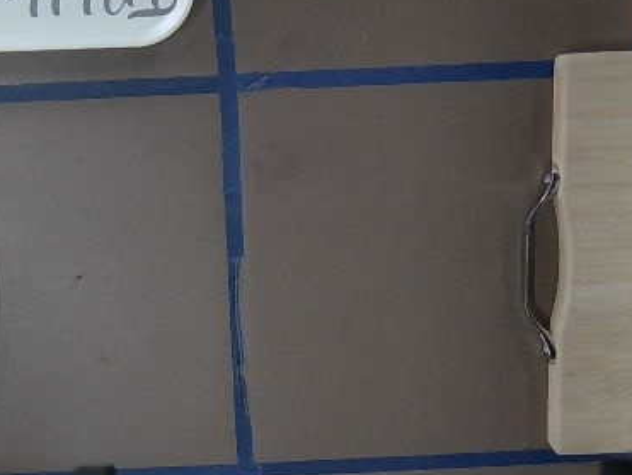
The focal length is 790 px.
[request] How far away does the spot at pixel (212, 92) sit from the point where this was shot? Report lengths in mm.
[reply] 441 mm
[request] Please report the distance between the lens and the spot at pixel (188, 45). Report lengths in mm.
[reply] 434 mm
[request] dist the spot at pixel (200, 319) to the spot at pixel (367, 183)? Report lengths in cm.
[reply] 12.9 cm
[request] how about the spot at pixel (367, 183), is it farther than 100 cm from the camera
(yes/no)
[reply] no
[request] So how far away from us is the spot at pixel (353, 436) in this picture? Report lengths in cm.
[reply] 49.7 cm
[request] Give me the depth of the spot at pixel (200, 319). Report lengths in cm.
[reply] 47.5 cm
